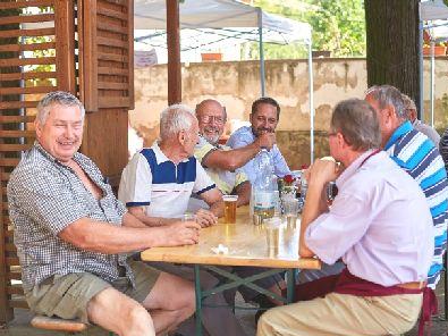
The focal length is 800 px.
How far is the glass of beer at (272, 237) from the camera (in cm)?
354.5
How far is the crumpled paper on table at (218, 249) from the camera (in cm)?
353.7
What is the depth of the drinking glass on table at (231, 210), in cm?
441.6
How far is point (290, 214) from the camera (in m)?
4.627
